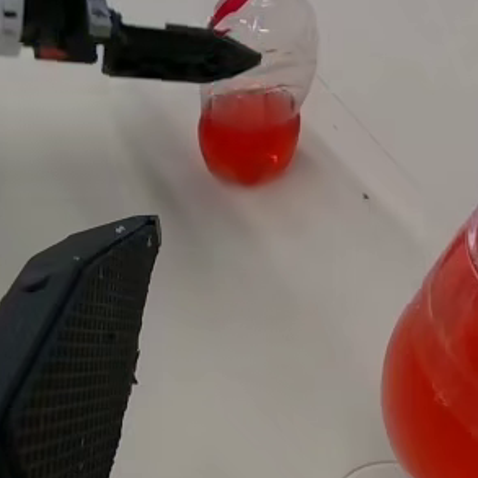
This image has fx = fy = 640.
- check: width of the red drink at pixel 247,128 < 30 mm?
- No
